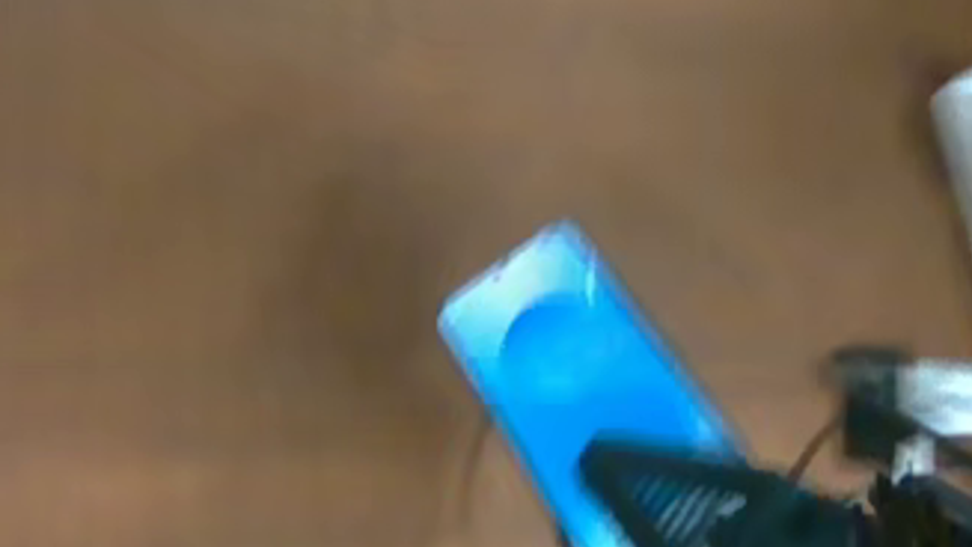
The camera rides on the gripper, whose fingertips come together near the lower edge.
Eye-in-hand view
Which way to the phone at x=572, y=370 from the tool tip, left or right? From what I can see, right.
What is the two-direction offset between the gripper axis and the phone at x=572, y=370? You'd move 5.6 cm to the right and 17.6 cm down.
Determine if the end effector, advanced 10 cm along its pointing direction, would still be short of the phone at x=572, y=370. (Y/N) Y
